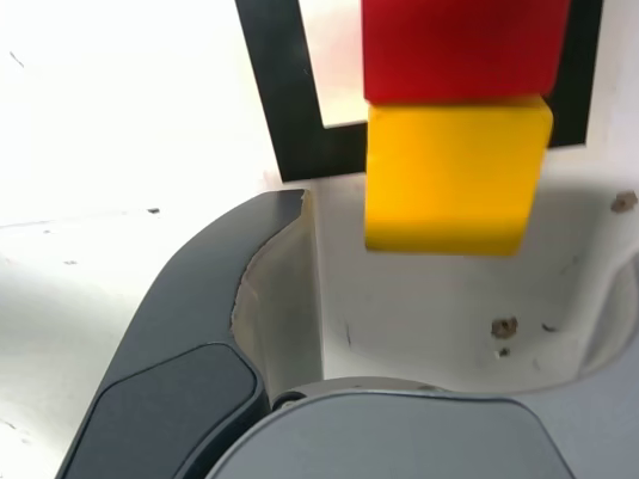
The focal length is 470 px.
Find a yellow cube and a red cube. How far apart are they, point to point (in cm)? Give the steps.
Yellow cube: at (455, 174), depth ≈ 11.2 cm
Red cube: at (465, 22), depth ≈ 9.2 cm
Difference across the image ≈ 2.8 cm
Depth difference = 11.2 - 9.2 = 2.0 cm
Straight-line distance = sqrt(difference across the image^2 + depth difference^2) = sqrt(2.8^2 + 2.0^2) = 3.4 cm
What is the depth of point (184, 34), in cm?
13.9
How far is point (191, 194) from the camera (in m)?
0.170
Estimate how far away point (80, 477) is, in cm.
6.0
